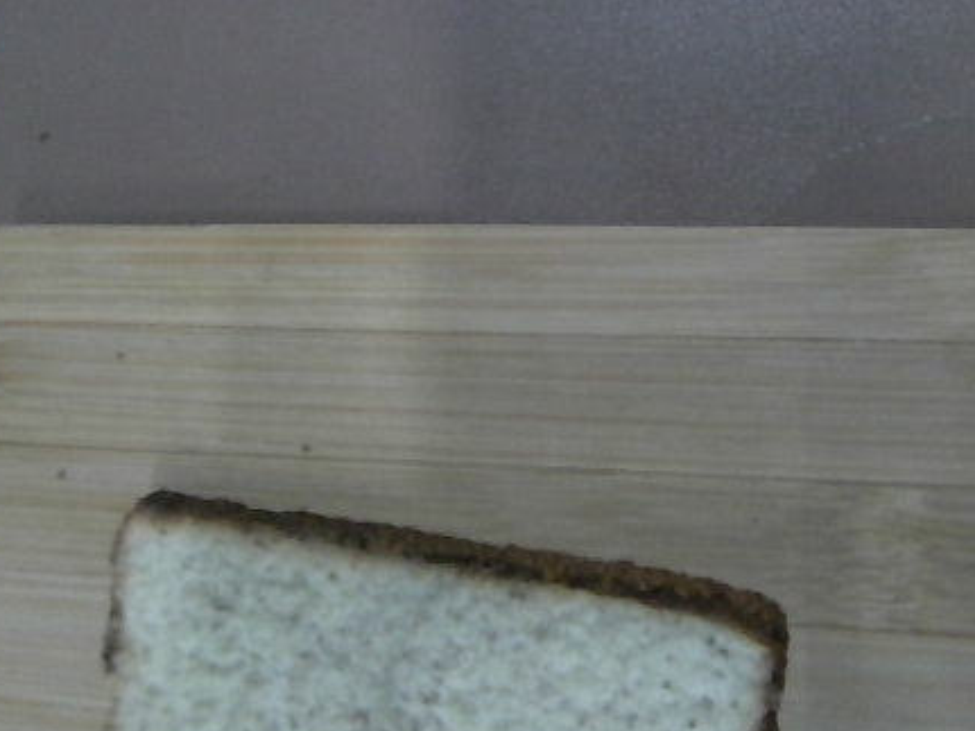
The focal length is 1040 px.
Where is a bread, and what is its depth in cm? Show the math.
Location: (302, 659)
Edges: (107, 649), (774, 709)
Size in the image = sqrt((774 - 107)^2 + (709 - 649)^2) = 670 px
Actual size ≈ 11.0 cm
Distance from the camera = focal length * actual size / size in the image = 1040 * 11.0 / 670 = 17.1 cm
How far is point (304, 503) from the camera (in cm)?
18.4
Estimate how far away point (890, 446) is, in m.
0.170
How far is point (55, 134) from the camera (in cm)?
22.7
